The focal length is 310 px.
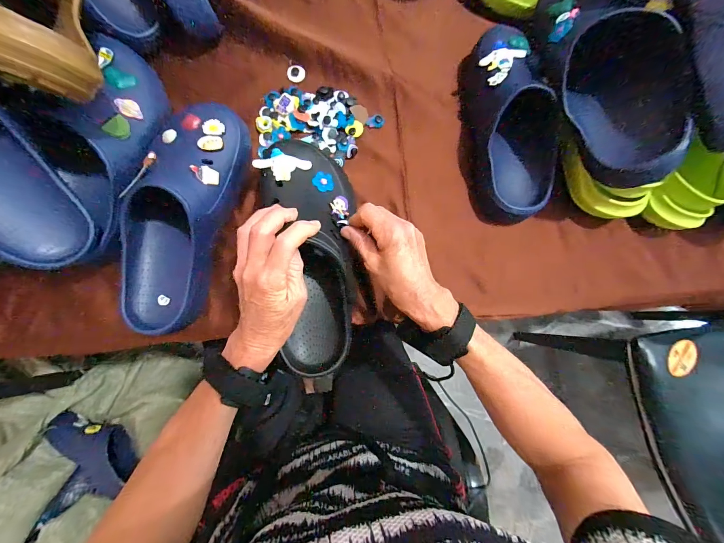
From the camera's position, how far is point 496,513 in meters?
0.904

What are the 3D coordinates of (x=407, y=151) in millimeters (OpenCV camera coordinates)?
(64, -169, 431)

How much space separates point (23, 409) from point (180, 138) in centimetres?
86.1

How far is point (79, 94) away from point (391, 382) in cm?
52.3

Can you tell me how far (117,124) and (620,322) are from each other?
134.7 cm

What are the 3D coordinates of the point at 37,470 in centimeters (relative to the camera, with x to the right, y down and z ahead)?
(-74.9, 45.8, 70.7)

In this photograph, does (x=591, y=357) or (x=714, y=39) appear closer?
(x=714, y=39)

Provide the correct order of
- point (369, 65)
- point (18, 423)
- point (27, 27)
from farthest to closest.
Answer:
point (18, 423), point (369, 65), point (27, 27)

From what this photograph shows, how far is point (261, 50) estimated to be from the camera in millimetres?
429

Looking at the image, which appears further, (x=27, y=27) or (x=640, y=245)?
(x=640, y=245)

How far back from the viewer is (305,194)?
35.0 centimetres

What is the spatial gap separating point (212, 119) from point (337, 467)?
17.37 inches

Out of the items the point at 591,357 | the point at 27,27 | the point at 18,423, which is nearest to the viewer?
the point at 27,27

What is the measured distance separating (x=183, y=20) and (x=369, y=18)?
0.251m

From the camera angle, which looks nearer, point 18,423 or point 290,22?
point 290,22

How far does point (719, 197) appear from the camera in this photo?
387 mm

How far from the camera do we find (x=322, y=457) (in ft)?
1.313

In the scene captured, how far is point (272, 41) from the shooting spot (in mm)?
428

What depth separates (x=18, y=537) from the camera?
2.286ft

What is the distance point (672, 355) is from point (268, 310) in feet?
2.461

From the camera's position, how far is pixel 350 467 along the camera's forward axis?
368 mm

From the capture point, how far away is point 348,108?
0.428m

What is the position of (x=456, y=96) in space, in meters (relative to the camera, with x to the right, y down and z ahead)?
(0.138, -0.256, 0.448)
